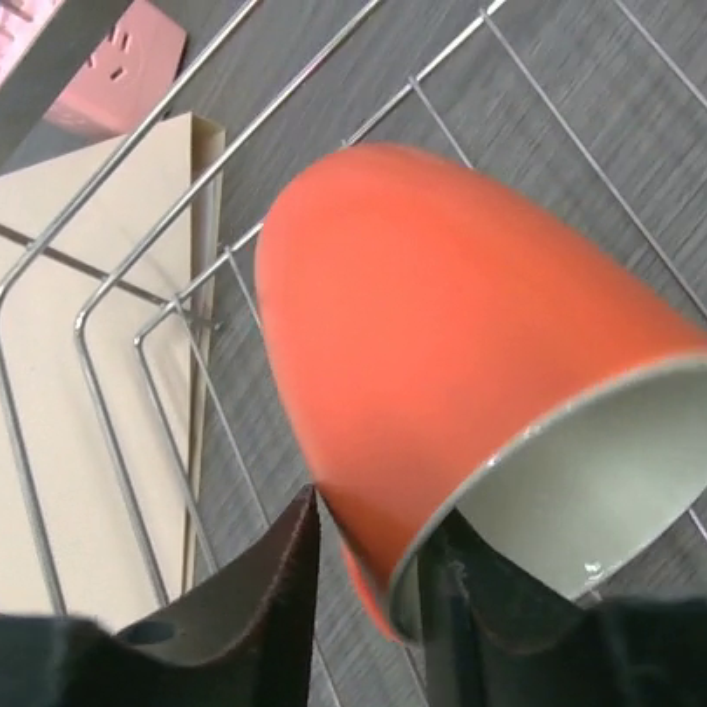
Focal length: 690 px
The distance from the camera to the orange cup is 11.1cm.
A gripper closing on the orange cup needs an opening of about 7.1cm.
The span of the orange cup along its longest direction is 10.8cm.
